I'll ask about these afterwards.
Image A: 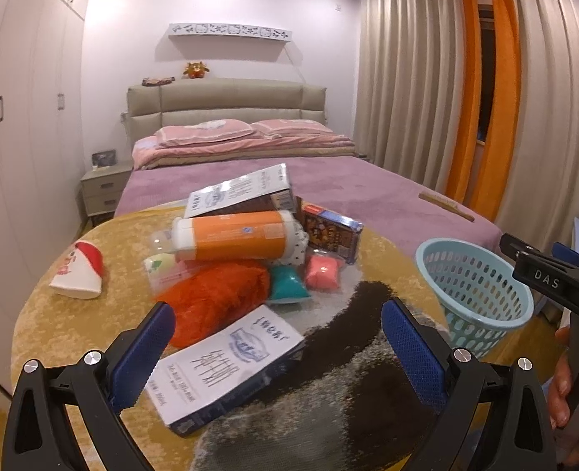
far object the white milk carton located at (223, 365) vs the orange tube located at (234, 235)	the orange tube
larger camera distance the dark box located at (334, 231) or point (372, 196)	point (372, 196)
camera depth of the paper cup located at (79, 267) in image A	24 cm
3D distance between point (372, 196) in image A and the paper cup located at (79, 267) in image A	120 cm
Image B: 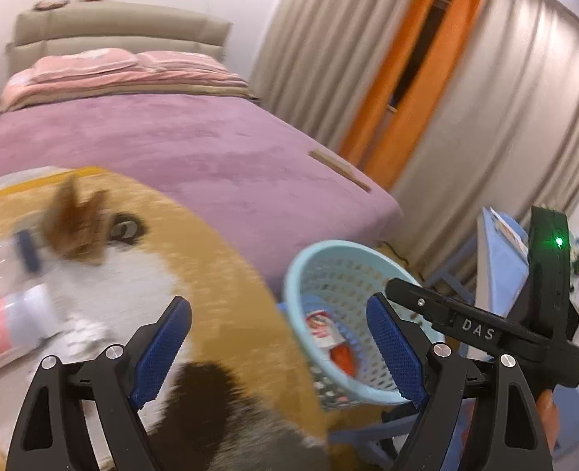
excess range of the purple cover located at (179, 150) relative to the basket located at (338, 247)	39 cm
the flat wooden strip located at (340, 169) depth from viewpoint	116 cm
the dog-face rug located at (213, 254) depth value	26 cm
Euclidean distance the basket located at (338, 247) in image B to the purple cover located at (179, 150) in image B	67 cm
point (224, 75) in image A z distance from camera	202 cm
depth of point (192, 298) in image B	22 cm
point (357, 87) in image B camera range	166 cm
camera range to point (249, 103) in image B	167 cm
